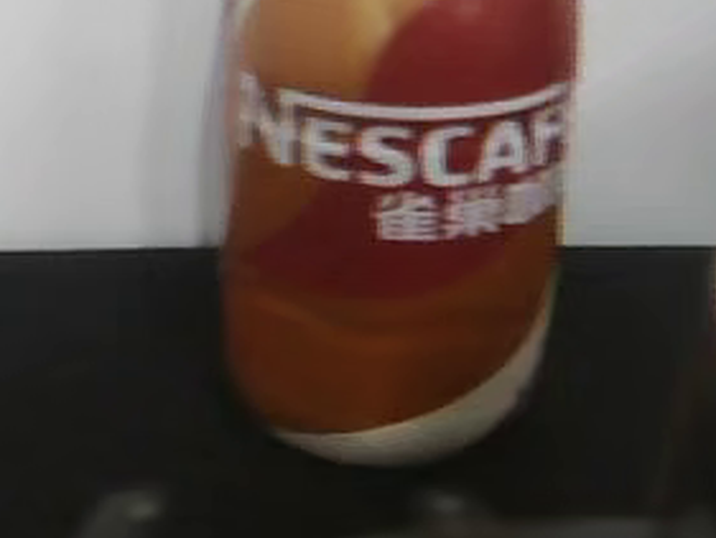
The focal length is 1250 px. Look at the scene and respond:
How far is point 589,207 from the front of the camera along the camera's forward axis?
27.0cm

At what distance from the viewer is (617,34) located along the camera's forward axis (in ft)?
0.826

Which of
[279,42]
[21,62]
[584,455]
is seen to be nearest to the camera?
[279,42]

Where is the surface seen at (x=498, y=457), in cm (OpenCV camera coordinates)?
(2.2, 3.0, 20.3)

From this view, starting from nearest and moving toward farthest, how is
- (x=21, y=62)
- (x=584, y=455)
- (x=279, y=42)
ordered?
(x=279, y=42), (x=584, y=455), (x=21, y=62)

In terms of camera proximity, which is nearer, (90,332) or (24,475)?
(24,475)

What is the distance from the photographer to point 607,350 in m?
0.233

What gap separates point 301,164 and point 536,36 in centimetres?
3.7

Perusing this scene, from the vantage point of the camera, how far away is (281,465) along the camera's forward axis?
0.198 metres

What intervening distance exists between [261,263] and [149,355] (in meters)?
0.044

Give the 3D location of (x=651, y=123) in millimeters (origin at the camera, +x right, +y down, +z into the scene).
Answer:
(60, -30, 262)

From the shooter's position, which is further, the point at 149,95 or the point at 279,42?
the point at 149,95

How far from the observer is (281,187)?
0.597 feet

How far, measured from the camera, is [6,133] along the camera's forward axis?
244 mm

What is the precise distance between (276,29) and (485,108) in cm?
3.1

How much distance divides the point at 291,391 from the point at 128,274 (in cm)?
6.6

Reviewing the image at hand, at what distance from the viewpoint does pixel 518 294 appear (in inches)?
7.61

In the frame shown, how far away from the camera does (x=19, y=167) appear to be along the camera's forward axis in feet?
0.813

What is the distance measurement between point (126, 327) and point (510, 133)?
8.8 cm

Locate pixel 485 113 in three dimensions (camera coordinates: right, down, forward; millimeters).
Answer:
(18, -22, 176)

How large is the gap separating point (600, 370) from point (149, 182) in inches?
3.77

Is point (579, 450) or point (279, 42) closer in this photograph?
point (279, 42)

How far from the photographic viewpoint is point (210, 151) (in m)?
0.251
